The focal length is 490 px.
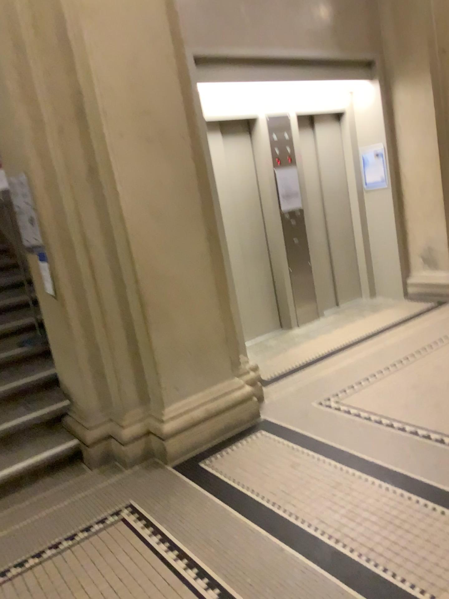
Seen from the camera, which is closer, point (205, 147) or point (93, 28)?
point (93, 28)

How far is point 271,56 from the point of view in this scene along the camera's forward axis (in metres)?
4.51

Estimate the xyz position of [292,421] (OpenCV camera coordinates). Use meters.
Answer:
(0.44, 0.82, 3.15)

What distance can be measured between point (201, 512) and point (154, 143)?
2.01m

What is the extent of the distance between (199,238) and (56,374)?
1440 millimetres

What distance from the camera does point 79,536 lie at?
2.38 meters

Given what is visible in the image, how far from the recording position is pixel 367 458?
8.48 feet

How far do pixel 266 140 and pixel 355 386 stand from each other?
2682 millimetres

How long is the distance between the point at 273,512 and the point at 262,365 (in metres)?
2.00

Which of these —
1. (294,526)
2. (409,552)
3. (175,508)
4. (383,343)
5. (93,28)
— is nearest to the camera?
(409,552)

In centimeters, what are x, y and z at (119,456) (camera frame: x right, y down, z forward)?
(-63, 99, 300)

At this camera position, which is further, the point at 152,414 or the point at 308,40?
the point at 308,40

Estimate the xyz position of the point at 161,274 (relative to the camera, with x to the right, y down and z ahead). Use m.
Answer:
(-0.37, -0.11, 2.95)

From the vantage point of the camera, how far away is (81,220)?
9.43ft

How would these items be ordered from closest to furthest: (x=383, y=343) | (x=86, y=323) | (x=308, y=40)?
(x=86, y=323), (x=383, y=343), (x=308, y=40)

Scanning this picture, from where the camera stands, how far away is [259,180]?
499 cm

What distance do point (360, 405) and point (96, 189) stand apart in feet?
6.94

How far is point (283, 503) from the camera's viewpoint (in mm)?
2336

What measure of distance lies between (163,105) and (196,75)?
4.63ft

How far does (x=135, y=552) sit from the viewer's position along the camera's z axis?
2.19 m

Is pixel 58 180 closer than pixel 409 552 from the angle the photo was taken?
No

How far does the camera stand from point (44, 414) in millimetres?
3311

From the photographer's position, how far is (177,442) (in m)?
2.99
